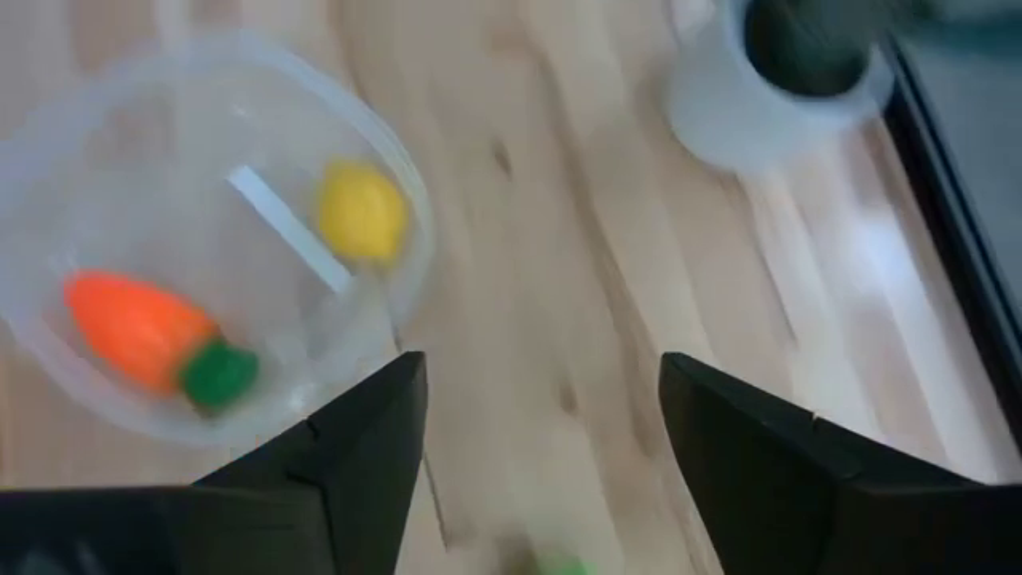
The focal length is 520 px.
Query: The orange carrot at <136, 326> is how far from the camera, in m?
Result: Its depth is about 0.219m.
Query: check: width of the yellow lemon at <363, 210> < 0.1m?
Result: Yes.
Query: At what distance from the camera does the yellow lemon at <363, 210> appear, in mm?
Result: Looks like 244mm.
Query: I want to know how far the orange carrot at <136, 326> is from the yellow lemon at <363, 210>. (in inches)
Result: Roughly 4.2in in a straight line.
